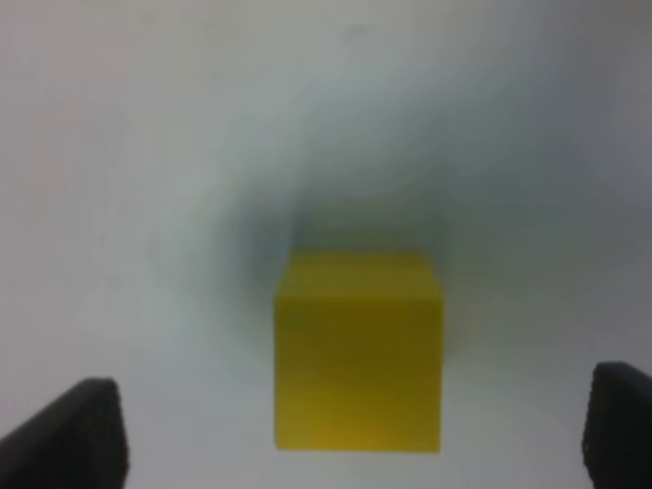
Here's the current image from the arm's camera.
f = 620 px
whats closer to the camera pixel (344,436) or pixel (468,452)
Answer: Looks like pixel (344,436).
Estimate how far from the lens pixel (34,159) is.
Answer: The depth is 7.5 inches.
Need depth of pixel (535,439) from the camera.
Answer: 7.6 inches, roughly.
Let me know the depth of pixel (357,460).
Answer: Close to 7.9 inches.
